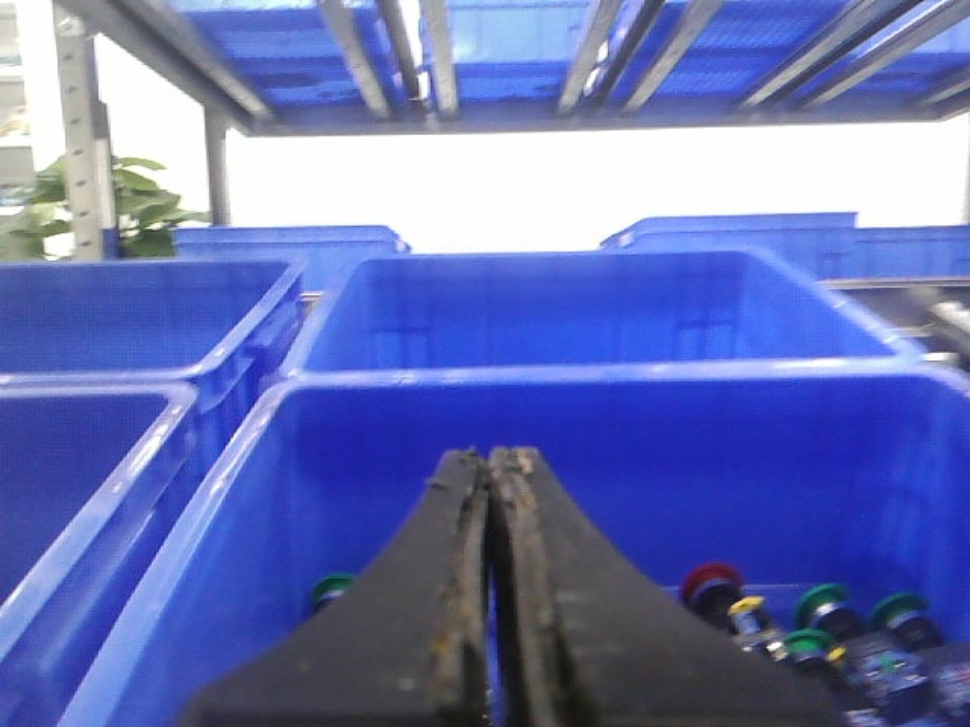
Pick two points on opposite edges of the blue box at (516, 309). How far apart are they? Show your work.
True span ≈ 43.5 cm
Edges: (309, 316), (847, 300)
Span in the image = √((847 - 309)² + (316 - 300)²) = 538 px
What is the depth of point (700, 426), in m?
0.48
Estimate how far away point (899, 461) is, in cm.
48.8
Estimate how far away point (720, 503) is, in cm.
50.2
